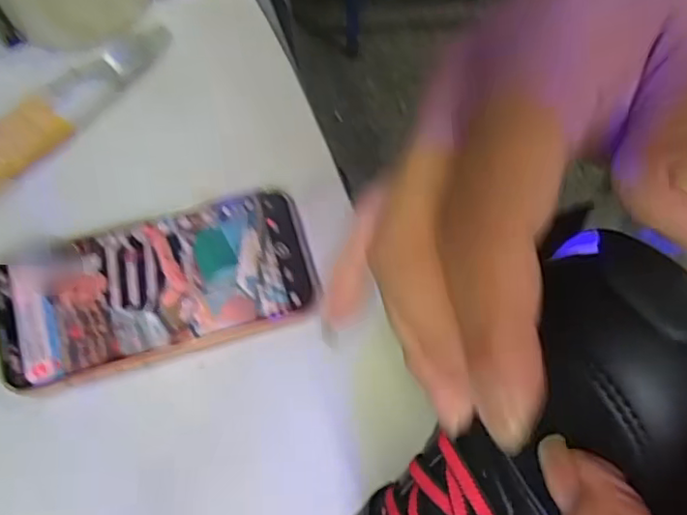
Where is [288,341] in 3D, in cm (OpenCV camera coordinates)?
(-2.7, 4.4, 31.1)

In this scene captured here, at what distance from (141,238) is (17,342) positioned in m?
0.082

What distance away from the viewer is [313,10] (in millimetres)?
1502

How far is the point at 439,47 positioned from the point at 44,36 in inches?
46.36

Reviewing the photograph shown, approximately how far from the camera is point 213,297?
32.7 cm

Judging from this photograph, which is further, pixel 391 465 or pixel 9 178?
pixel 9 178

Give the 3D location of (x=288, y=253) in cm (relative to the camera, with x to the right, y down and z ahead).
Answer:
(-2.8, 0.0, 33.6)

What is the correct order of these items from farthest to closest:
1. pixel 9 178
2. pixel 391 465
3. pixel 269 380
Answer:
pixel 9 178 → pixel 269 380 → pixel 391 465

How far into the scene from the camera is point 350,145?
1342mm

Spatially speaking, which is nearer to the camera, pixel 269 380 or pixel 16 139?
pixel 269 380

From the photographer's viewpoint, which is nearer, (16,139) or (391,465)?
(391,465)

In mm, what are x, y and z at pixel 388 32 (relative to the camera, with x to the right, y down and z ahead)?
(114, -516, 1548)

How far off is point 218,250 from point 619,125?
235mm

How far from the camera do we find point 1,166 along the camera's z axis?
1.199 ft

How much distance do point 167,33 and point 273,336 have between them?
0.216 meters

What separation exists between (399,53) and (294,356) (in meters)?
1.275

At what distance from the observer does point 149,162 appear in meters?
0.373

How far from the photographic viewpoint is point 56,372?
12.30 inches

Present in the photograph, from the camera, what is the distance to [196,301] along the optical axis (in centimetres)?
32.6

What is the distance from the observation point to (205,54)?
408 mm

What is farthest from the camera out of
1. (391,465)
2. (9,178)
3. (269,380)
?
(9,178)

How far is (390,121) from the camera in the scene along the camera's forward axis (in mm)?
1376

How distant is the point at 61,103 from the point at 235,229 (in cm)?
12.9
